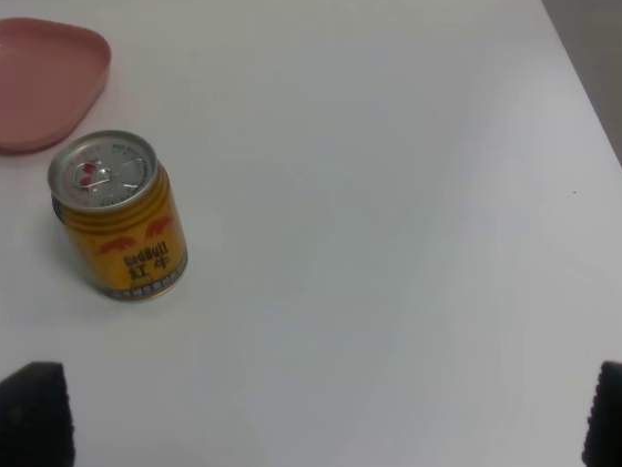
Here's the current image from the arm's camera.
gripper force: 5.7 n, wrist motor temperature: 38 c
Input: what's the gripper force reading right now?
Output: the gripper force is 5.7 n.
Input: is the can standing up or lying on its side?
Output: standing upright
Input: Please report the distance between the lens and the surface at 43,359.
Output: Approximately 15.9 in.
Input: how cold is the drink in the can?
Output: can't tell from the photo
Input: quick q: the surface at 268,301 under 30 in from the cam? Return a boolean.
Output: True
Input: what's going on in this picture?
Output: a gold red bull can sits on a plain white surface near a pink plastic item at the upper left, with dark gripper tips showing in the bottom corners.
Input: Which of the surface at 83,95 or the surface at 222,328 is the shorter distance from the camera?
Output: The surface at 222,328.
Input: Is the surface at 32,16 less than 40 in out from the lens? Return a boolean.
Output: True
